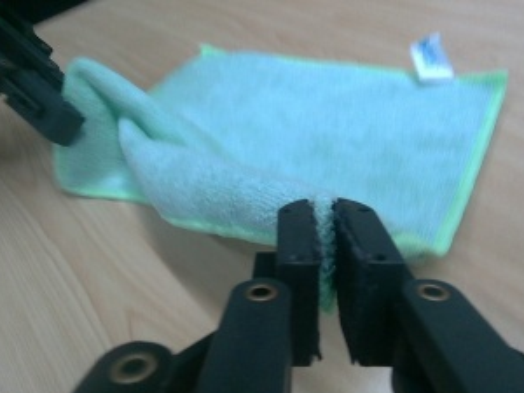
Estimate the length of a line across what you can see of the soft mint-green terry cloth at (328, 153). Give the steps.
Real size: about 23.4 cm
Opposite edges: (81, 133), (479, 166)
Size in pixels = sqrt((479 - 81)^2 + (166 - 133)^2) = 399 px
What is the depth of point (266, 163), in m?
0.23
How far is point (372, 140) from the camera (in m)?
0.23
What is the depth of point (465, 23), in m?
0.31
